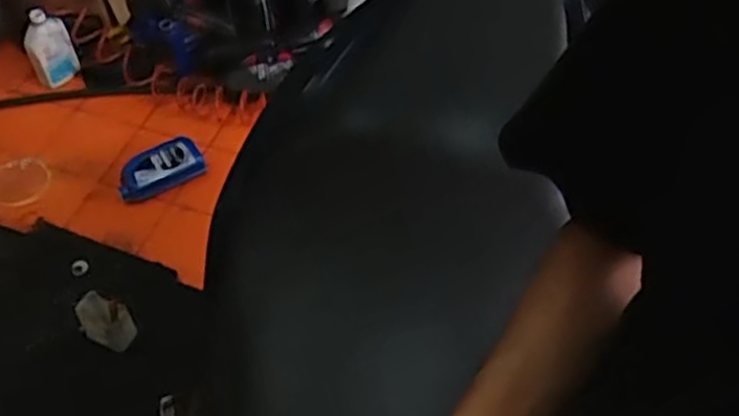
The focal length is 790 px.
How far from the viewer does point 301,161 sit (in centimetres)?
87.2

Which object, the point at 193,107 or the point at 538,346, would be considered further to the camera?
the point at 193,107

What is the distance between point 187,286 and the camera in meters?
1.690

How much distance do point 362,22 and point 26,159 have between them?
1.272m

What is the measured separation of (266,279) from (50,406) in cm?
89.6

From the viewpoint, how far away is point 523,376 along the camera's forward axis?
0.443 meters

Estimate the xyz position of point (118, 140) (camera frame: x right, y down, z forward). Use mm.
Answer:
(-608, -162, 1891)

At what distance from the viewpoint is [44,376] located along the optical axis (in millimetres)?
1600

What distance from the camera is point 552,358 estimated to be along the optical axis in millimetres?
452

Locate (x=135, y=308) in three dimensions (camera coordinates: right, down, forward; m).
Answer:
(-0.488, 0.210, 1.633)

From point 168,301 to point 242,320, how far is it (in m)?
0.788

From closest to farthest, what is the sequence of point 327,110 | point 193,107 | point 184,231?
point 327,110
point 184,231
point 193,107

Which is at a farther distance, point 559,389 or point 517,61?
point 517,61

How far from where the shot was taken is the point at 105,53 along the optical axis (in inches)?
80.84

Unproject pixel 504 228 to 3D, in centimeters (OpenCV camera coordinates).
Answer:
(16.1, 2.5, 94.4)

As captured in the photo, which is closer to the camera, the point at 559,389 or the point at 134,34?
the point at 559,389

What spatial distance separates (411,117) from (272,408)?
1.213 feet

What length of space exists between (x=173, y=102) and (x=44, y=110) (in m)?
0.331

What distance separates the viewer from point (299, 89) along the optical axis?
86.8 centimetres

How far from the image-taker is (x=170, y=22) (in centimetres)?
197.5

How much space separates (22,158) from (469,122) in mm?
1340

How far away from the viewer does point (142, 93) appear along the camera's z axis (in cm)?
197.1

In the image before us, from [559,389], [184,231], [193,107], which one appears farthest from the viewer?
[193,107]
